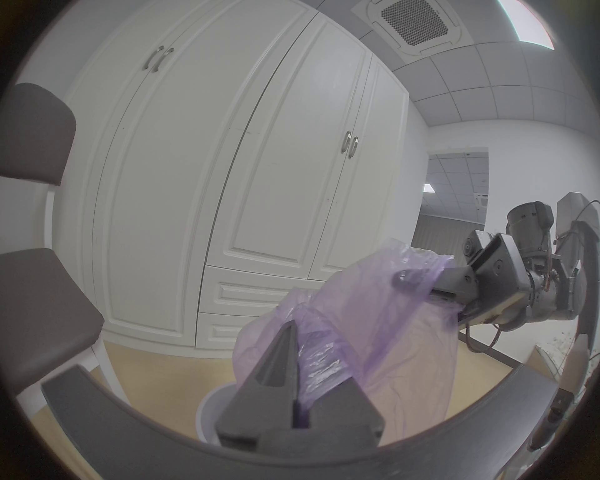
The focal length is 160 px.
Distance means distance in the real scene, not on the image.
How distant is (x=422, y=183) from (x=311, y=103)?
2.362 m

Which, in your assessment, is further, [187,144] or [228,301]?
[228,301]

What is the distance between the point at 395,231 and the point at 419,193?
814 millimetres

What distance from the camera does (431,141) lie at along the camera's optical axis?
1.881 meters

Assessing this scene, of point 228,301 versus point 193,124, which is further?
point 228,301

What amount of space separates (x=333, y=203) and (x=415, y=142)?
2200mm

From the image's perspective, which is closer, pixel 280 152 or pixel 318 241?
pixel 280 152

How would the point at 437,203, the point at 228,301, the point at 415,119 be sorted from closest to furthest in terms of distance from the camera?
1. the point at 228,301
2. the point at 415,119
3. the point at 437,203

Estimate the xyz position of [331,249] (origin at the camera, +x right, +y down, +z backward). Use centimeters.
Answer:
(13.6, 3.8, -69.6)

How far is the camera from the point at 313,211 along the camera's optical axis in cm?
61.3

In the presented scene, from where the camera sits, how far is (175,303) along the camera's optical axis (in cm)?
44.3

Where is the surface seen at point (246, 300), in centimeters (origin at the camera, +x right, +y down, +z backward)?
(-19.9, 22.2, -56.2)

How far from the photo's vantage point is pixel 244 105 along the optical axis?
40.8cm

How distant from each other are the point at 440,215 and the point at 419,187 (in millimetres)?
4995

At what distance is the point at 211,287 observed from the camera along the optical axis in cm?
49.4

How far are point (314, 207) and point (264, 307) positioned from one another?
438mm

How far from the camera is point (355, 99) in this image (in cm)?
57.9

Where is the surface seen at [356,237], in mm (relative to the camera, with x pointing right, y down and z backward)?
(270, -15, -753)

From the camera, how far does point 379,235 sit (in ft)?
2.658

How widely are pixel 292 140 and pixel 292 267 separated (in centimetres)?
46.5

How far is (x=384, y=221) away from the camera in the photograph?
794 mm

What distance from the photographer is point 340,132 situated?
584mm

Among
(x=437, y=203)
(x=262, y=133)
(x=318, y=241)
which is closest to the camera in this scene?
(x=262, y=133)
